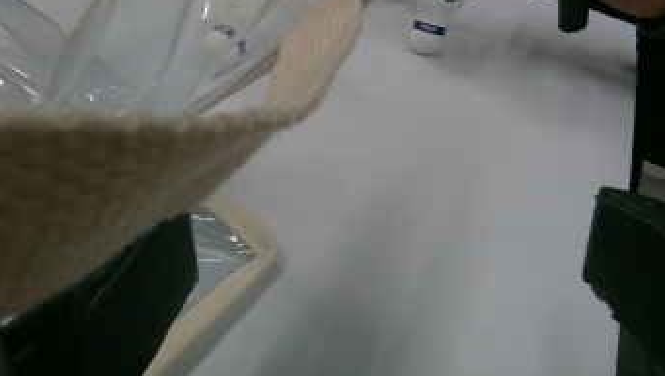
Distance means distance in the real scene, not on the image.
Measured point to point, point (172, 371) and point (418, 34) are 0.293 meters apart.
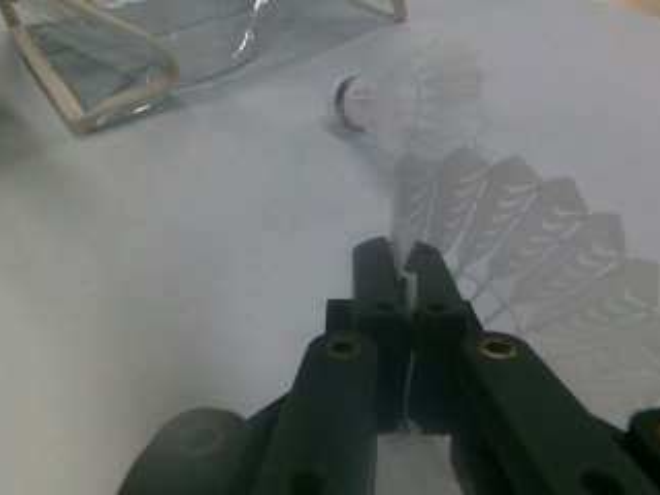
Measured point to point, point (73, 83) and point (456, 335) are 0.313 meters apart.
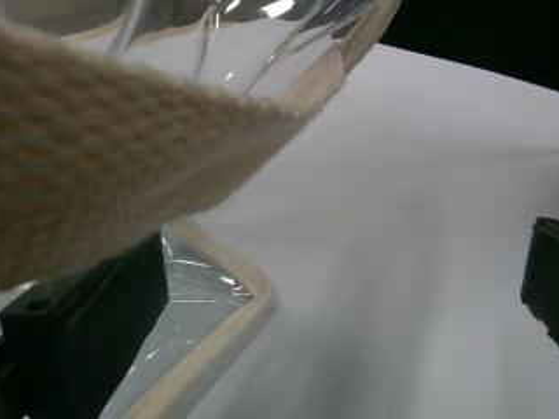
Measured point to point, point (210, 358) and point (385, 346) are 0.074 meters apart.
